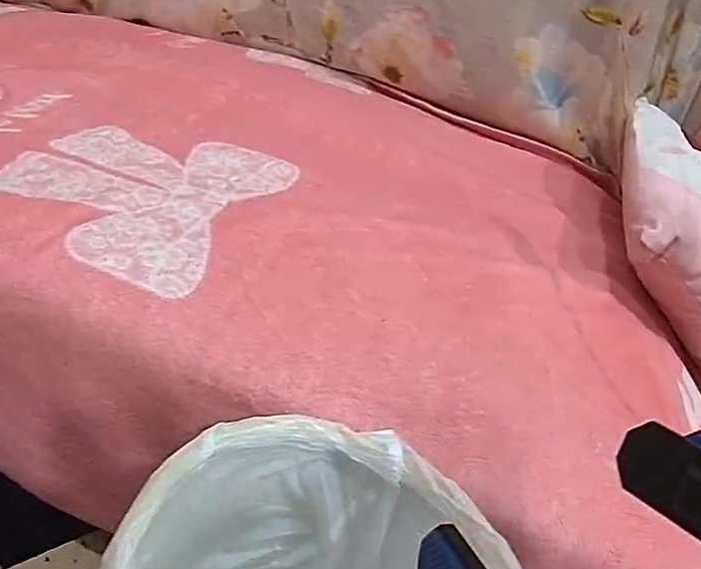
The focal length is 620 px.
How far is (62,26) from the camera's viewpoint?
861 millimetres

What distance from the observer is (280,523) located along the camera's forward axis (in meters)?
0.404

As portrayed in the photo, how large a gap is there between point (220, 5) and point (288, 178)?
495mm

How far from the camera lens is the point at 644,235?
56.2 centimetres

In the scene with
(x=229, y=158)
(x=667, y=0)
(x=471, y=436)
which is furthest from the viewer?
(x=667, y=0)

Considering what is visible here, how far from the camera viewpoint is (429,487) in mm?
369

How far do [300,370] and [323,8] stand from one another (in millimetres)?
696

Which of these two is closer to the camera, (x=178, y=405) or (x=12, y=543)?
(x=178, y=405)

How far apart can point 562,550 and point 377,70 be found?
30.16 inches

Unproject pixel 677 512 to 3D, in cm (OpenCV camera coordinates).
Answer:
(8.1, 4.9, 12.5)

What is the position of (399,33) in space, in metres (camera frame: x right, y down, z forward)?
(0.089, -0.379, 0.888)

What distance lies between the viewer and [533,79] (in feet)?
2.856

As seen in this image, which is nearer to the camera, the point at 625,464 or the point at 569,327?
the point at 625,464

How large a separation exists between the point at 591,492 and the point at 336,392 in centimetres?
19.9

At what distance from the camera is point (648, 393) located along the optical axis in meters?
0.526

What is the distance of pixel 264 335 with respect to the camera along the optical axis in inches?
16.16

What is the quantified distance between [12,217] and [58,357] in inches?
4.59

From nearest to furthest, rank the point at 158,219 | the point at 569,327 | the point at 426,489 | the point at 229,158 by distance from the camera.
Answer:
the point at 426,489, the point at 158,219, the point at 569,327, the point at 229,158

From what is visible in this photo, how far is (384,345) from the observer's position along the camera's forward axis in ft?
1.471

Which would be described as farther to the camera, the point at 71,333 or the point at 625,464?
the point at 71,333

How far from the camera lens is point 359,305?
47.7 cm

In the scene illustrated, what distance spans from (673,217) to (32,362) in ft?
1.977

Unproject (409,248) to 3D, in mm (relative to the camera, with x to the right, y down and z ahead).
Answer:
(55, -34, 572)
